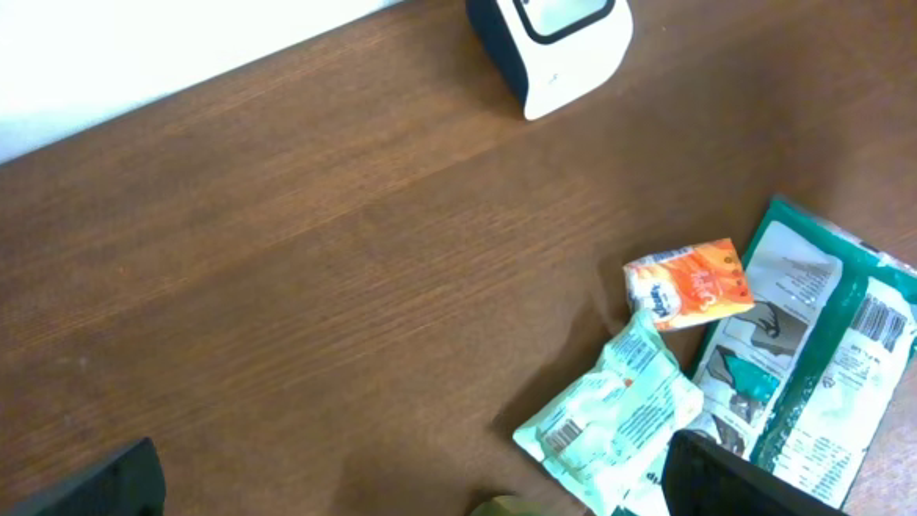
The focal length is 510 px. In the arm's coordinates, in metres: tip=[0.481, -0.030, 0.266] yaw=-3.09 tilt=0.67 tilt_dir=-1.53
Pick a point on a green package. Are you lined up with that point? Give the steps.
Green package: at (803, 359)
Spot straight below the gripper: (411, 413)
Error right in the image: about 0.282 m
Error up in the image: about 0.039 m
Image right, in the arm's axes = (cos(yaw), sin(yaw)) = (cos(-3.09), sin(-3.09)) = (-0.999, -0.052)
Image up, in the arm's axes = (-sin(yaw), cos(yaw)) = (0.052, -0.999)
Move = error right * image right + error up * image up = 0.282 * (-0.999, -0.052) + 0.039 * (0.052, -0.999) = (-0.280, -0.054) m
New position = tip + move = (0.481, -0.030) + (-0.280, -0.054) = (0.201, -0.084) m
Distance to move = sqrt((-0.280)^2 + (-0.054)^2) = 0.285 m
Lined up (within 0.02 m)? 0.285 >= 0.02, so no
